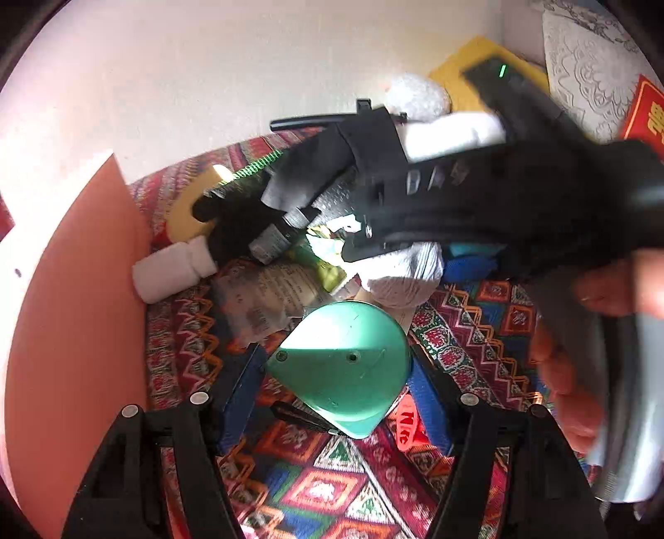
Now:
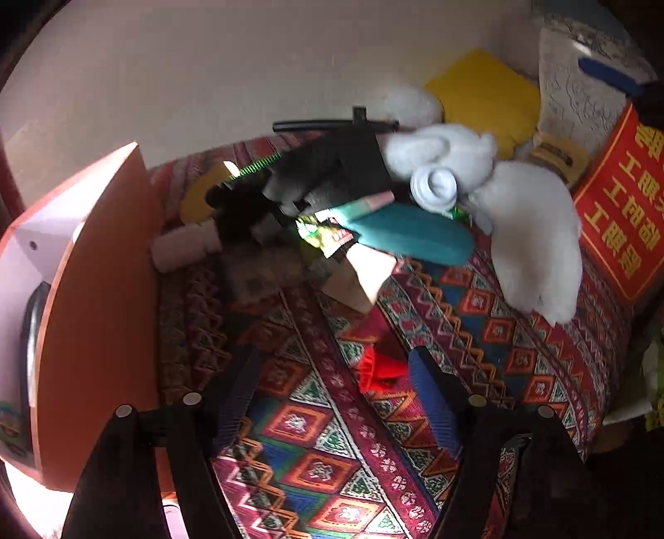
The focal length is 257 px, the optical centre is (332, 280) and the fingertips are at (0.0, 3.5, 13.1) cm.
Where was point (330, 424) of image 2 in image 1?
[365, 490]
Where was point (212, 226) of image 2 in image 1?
[203, 244]
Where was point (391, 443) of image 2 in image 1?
[435, 501]
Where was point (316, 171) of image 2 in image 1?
[326, 170]
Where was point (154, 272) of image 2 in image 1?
[138, 302]
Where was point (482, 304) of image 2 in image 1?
[524, 322]
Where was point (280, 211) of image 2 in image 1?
[285, 221]
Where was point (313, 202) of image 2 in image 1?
[324, 208]
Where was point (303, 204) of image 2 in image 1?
[313, 211]
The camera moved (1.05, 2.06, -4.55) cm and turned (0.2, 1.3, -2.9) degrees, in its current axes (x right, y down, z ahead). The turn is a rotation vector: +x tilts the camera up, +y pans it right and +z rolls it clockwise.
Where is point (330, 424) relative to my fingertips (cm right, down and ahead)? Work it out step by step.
Match in image 1: (365, 490)
Lens distortion: too large to triangulate
Depth by eye ≈ 15.2 cm
Right of the camera ≈ -0.1 cm
Down from the camera ≈ 9.6 cm
From the fingertips = (right, down, depth) − fingertips = (-0.1, 9.6, 15.2) − (0.0, 3.5, 13.1) = (-0.1, 6.1, 2.1) cm
Is that point where the fingertips would close? no
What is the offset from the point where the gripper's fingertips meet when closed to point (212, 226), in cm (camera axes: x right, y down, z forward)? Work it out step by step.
Match in image 1: (203, 244)
Lens distortion: large, but it mostly cancels out here
Without the rotation = (203, 244) rotated by (-0.2, -1.3, 2.9) degrees = (198, 238)
Disparity in x = 198 − 212 = -14 px
Pixels from centre = 198 − 332 = -134 px
Depth = (focal length × move right − pixels from centre × move ahead) ÷ disparity = (257 × 1.05 − (-134) × (-4.55)) ÷ (-14) = (269.85 − 609.7) ÷ (-14) = -339.85 ÷ (-14) = 24.3 cm
Right of the camera ≈ -12.5 cm
Down from the camera ≈ -5.6 cm
From the fingertips = (right, down, depth) − fingertips = (-12.5, -5.6, 24.3) − (0.0, 3.5, 13.1) = (-12.5, -9.1, 11.2) cm
Is that point where the fingertips would close? no
